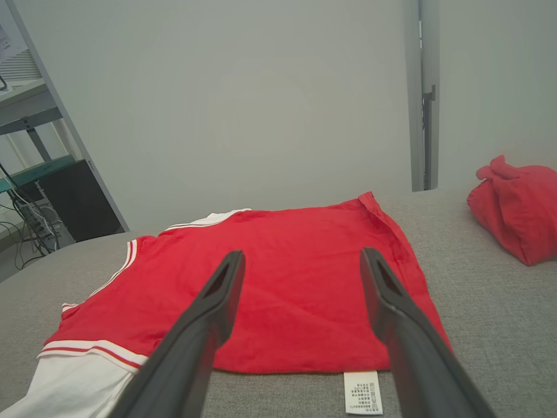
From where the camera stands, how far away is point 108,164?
947mm

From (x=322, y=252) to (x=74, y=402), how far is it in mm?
278

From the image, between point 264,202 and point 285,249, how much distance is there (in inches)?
19.99

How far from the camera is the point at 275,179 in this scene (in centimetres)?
84.0

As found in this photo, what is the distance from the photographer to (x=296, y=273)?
0.32 meters

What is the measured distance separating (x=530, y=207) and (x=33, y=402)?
1.585ft

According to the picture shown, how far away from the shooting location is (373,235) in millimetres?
357

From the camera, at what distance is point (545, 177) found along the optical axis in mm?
291

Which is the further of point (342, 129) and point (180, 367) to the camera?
point (342, 129)

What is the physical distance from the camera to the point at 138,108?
84.4cm

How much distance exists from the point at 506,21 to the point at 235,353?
0.79 meters

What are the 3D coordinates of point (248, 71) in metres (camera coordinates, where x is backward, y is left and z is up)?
(-0.737, 0.073, 0.335)

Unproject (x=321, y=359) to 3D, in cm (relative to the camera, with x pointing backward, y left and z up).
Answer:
(-21.5, -3.4, -11.8)

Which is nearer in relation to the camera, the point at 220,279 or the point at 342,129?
the point at 220,279

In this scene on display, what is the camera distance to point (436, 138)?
0.70 m

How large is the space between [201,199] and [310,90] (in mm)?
459

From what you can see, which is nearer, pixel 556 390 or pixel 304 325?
pixel 556 390

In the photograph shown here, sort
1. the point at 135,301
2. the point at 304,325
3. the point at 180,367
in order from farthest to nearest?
the point at 135,301 → the point at 304,325 → the point at 180,367

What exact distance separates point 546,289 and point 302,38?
669mm

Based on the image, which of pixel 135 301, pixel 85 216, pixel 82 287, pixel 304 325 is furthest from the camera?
pixel 85 216

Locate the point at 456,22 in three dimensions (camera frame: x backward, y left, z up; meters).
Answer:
(-0.599, -0.372, 0.391)

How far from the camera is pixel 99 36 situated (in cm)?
78.3

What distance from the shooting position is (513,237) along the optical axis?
0.892 ft
